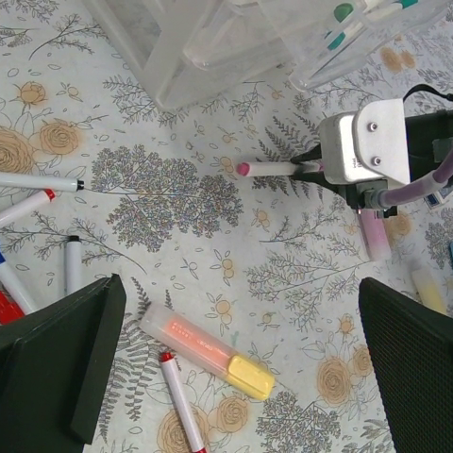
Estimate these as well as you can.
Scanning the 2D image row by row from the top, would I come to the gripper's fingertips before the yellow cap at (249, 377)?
Yes.
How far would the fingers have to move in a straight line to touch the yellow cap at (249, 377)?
7.3 in.
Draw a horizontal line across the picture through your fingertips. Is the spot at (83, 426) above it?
No.
